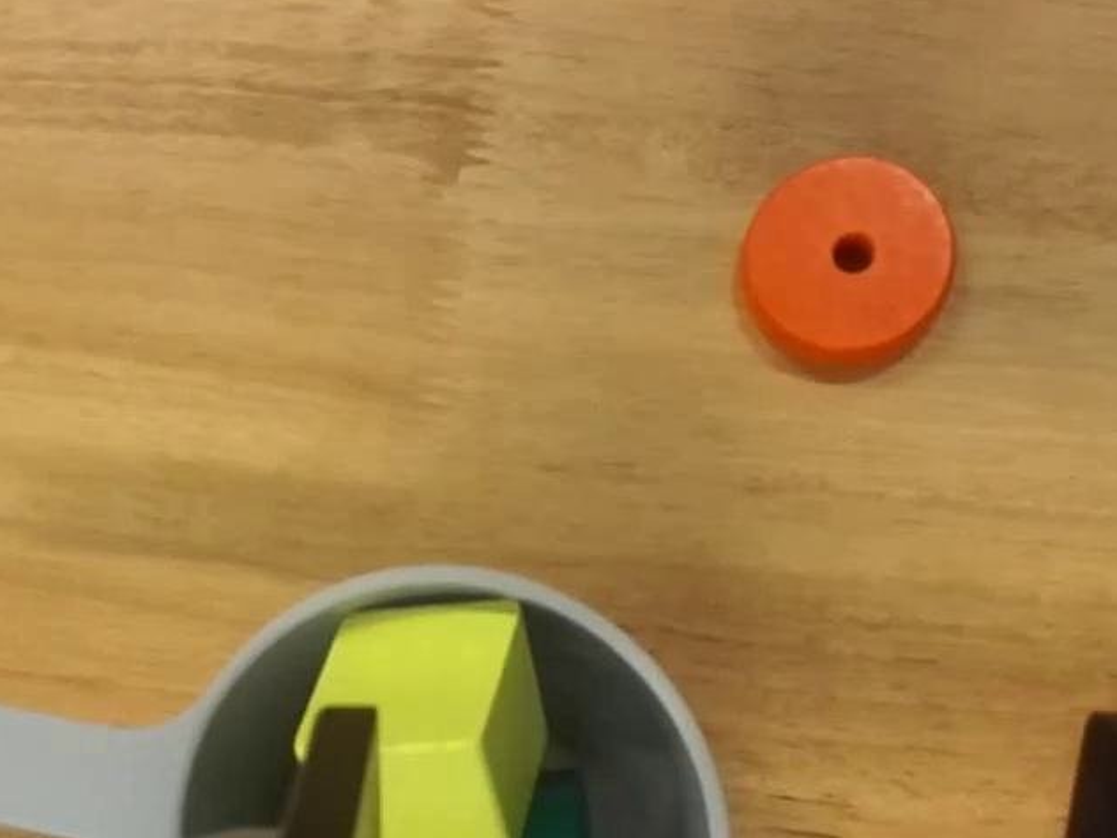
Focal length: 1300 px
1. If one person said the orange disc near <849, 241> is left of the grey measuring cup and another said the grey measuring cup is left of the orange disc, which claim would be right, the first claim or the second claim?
The second claim.
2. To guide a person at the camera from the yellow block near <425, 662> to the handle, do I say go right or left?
Left.
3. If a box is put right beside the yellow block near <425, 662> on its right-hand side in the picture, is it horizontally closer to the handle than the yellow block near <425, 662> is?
No.
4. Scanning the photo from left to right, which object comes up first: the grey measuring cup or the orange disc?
The grey measuring cup.
